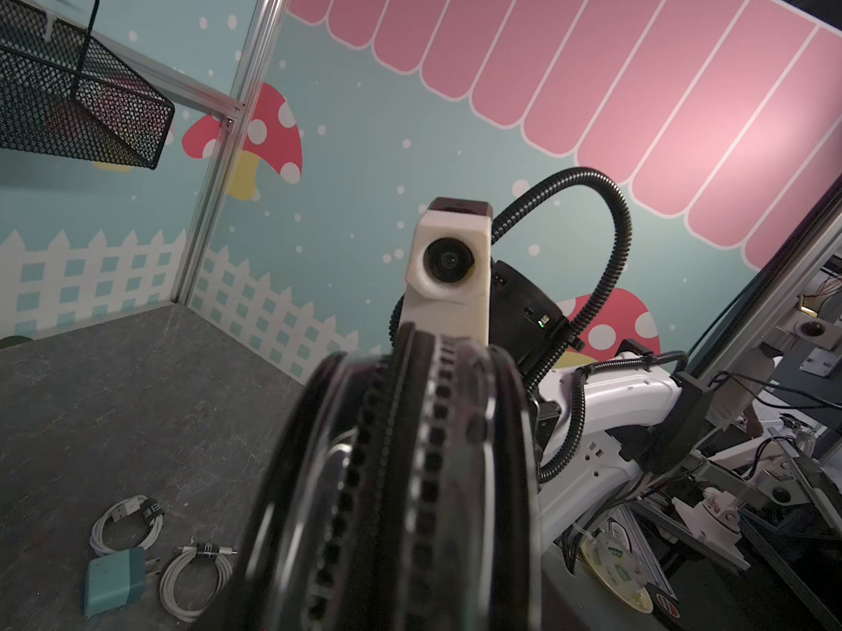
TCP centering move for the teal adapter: 0.271 m to the left, 0.293 m down.
